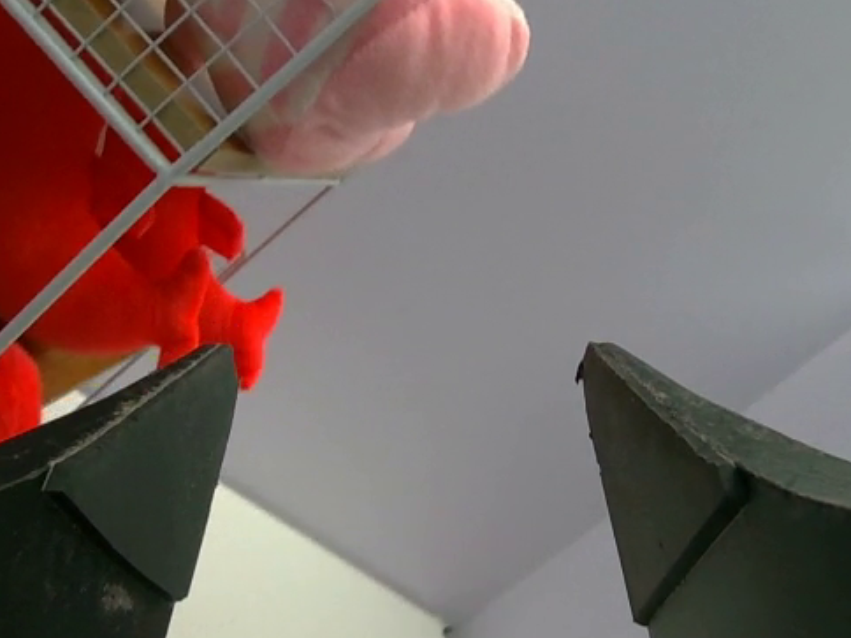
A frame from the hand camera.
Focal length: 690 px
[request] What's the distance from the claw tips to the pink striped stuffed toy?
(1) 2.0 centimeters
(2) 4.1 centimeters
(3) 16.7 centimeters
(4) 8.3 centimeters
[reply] (4)
